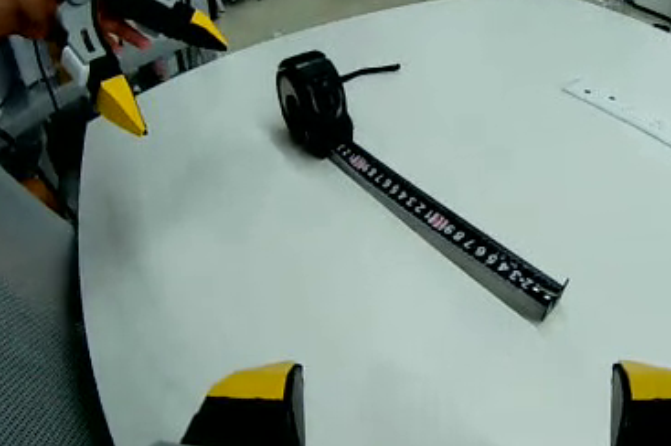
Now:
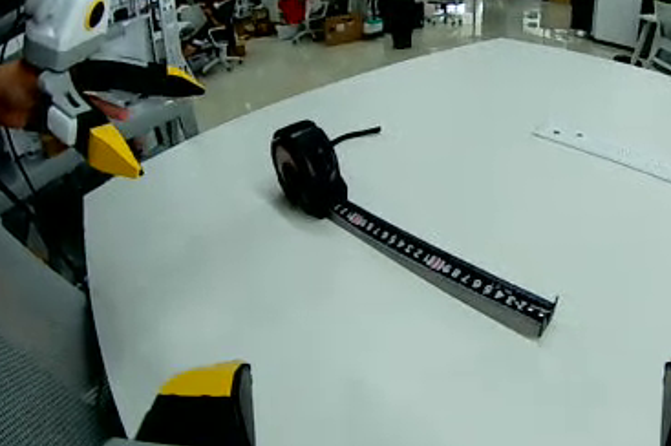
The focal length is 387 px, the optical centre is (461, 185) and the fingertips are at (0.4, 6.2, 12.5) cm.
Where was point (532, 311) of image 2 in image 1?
[538, 291]
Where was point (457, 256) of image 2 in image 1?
[462, 217]
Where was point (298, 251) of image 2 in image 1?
[296, 193]
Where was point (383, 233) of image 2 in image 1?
[385, 181]
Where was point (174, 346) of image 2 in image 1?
[157, 288]
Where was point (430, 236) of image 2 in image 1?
[437, 190]
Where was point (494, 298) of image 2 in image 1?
[497, 271]
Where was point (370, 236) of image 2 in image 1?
[371, 183]
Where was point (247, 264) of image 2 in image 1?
[238, 202]
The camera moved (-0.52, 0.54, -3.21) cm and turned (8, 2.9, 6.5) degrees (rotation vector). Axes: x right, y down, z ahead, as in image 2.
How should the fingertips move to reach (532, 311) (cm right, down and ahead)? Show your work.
In image 1: (538, 291)
Lens distortion: too large to triangulate
Depth by eye ≈ 26.0 cm
Right of the camera ≈ 5.1 cm
Down from the camera ≈ 8.9 cm
Offset = (right, down, depth) - fingertips = (5.1, 8.9, 26.0) - (0.4, 6.2, 12.5) = (4.7, 2.7, 13.5) cm
Is that point where the fingertips would close? no
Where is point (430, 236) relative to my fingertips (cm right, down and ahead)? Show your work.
In image 1: (437, 190)
Lens distortion: small
With the camera's turn undone = (437, 190) rotated by (-8, -2.9, -6.5) degrees = (421, 248)
Shift in y = 248 - 236 = 12 px
Pixels from centre = 248 - 185 = 63 px
Depth = (focal length · move down - pixels from centre · move ahead) / shift = (387 · 0.54 - 63 · (-3.21)) / 12 = (208.98 - (-202.23)) / 12 = 411.21 / 12 = 34.3 cm
Right of the camera = (x - centre x) · depth / focal length = (430 - 461) · 34.3 / 387 = -2.7 cm
Down from the camera = (y - centre y) · depth / focal length = (236 - 185) · 34.3 / 387 = 4.5 cm
Offset = (right, down, depth) - fingertips = (-2.7, 4.5, 34.3) - (0.4, 6.2, 12.5) = (-3.1, -1.7, 21.8) cm
Is that point where the fingertips would close? no
